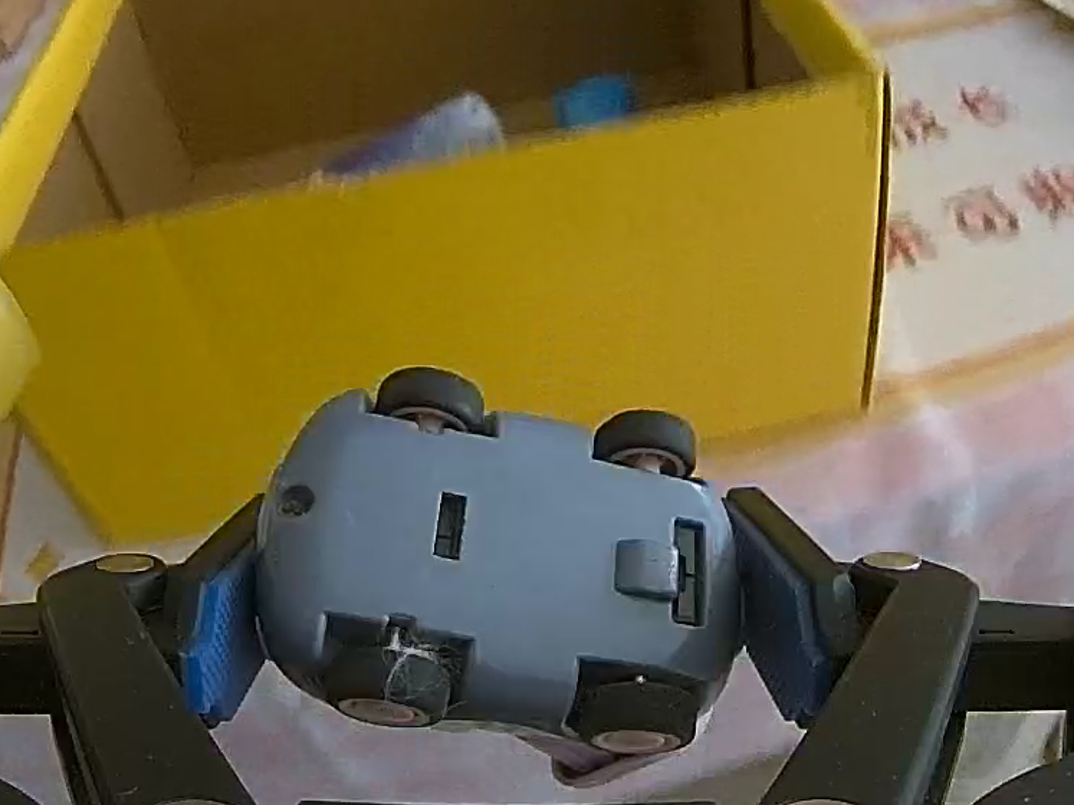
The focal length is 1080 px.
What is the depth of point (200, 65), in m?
0.443
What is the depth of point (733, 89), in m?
0.386
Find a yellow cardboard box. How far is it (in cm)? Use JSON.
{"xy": [687, 256], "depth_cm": 26.2}
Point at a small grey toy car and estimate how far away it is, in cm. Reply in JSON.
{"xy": [455, 562], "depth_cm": 10.4}
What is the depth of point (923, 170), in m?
0.392
